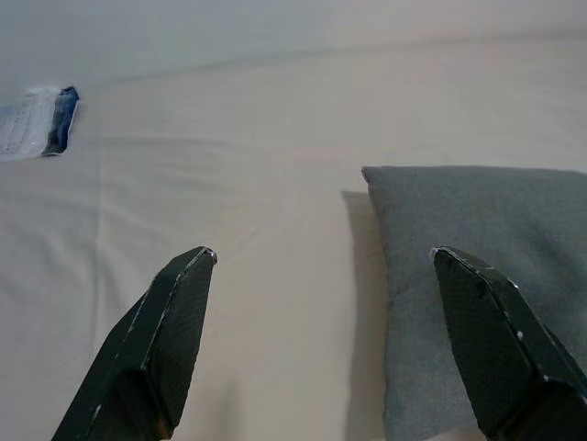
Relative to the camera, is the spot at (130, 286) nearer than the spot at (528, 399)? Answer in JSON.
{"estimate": false}
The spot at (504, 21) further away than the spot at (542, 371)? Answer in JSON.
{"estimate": true}
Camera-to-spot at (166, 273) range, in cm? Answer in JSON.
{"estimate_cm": 8.8}
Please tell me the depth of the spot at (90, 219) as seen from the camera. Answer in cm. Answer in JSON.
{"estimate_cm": 51.5}
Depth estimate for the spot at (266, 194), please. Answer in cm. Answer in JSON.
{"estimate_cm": 52.4}
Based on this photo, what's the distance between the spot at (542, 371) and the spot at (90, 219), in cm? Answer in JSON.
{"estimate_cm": 55.8}
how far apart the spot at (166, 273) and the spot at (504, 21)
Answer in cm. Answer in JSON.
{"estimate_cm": 107.5}
